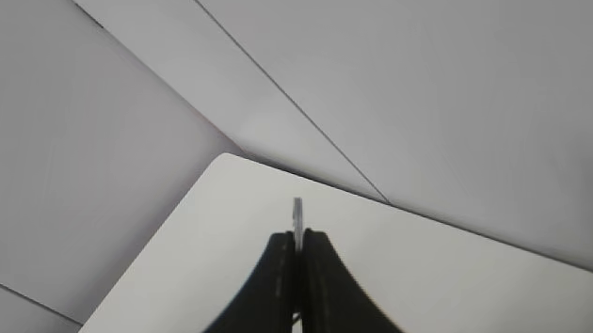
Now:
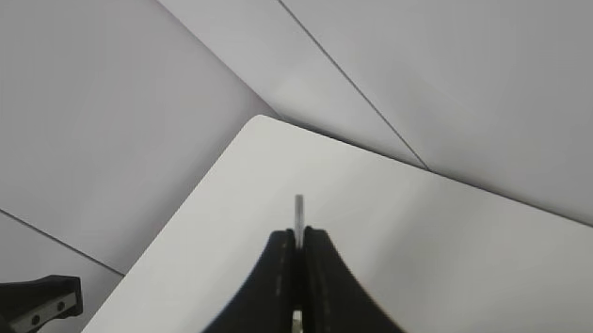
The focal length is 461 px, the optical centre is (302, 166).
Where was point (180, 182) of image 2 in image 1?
[144, 223]
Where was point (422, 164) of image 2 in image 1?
[383, 198]
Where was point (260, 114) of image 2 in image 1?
[225, 152]
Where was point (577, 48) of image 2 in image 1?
[509, 85]
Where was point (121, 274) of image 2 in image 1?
[79, 323]
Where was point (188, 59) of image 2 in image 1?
[152, 100]
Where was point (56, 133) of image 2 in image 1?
[12, 177]
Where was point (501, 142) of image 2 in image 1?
[452, 175]
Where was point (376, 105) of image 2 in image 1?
[336, 142]
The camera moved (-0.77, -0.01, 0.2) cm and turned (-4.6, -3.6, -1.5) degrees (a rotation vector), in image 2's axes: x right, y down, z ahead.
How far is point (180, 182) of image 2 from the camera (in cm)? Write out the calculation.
Match in image 1: (144, 223)
Lens distortion: small
With the camera's turn undone = (144, 223) rotated by (4.6, 3.6, 1.5) degrees = (176, 181)
Disparity in x = 176 - 180 = -4 px, too small to triangulate
Depth by eye ≈ 76.9 cm
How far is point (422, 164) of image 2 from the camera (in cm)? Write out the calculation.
Match in image 1: (383, 198)
Lens distortion: small
With the camera's turn undone = (383, 198) rotated by (4.6, 3.6, 1.5) degrees = (413, 164)
Disparity in x = 413 - 422 = -9 px, too small to triangulate
Depth by eye ≈ 41.3 cm
